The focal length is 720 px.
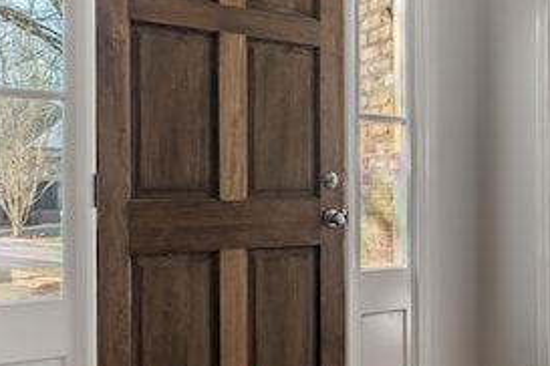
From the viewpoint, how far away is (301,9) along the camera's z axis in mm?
2691

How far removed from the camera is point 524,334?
286cm

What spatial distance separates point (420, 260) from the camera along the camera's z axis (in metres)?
2.89

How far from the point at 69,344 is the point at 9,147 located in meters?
0.62

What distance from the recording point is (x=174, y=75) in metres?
2.46

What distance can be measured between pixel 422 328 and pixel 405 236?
384 mm

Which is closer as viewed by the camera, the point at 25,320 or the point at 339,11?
the point at 25,320

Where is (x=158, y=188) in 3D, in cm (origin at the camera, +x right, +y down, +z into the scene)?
(-37, 2, 243)

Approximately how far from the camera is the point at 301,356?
2.70 metres

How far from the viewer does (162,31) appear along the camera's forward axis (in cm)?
243

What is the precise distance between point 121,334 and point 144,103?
0.74 meters

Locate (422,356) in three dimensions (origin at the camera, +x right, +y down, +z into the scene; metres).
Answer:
(0.60, 0.71, 2.89)

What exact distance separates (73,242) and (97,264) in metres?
0.10

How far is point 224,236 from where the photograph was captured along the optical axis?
8.32 feet

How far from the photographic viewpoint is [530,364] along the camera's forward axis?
2829 millimetres

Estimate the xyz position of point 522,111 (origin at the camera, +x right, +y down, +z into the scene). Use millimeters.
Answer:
(1016, -294, 2861)

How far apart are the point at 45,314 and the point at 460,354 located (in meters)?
1.68

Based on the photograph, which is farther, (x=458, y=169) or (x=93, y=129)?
(x=458, y=169)

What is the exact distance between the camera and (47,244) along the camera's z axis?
2.27 metres

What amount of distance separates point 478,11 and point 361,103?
0.72 meters

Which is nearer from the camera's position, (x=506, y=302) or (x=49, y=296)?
(x=49, y=296)
